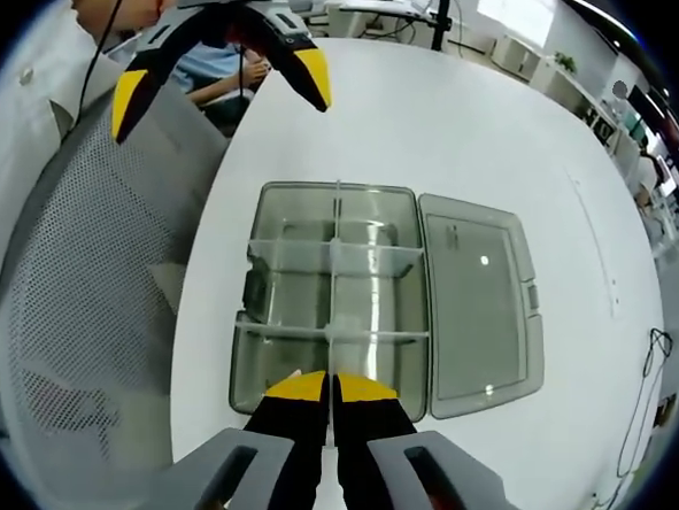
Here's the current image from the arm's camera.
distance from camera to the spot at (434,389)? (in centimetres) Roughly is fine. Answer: Approximately 13 centimetres.
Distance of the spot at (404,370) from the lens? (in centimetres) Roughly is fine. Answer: Approximately 15 centimetres.
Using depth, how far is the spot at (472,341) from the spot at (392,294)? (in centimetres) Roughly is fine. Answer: Approximately 7 centimetres.
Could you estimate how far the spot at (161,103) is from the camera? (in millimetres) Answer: Approximately 170 millimetres.
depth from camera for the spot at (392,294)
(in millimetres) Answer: Approximately 189 millimetres.
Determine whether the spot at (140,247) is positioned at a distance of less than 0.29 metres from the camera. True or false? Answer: True.
